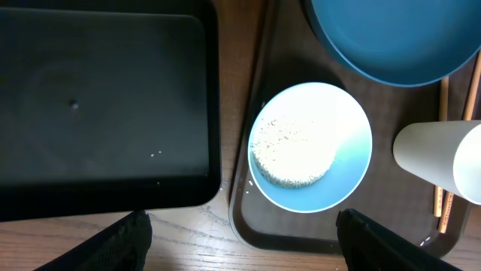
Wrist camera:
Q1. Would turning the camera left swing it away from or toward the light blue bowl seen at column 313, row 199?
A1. away from

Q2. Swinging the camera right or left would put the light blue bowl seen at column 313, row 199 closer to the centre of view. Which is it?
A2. right

